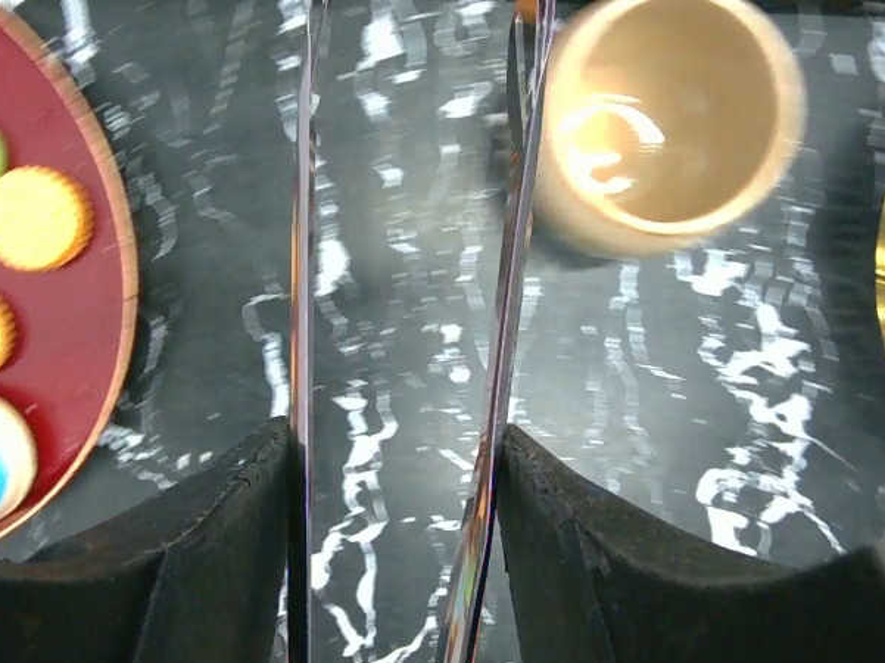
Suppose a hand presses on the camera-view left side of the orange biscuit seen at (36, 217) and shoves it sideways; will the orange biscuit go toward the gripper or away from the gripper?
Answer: Toward the gripper
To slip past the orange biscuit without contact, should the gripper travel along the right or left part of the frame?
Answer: Right
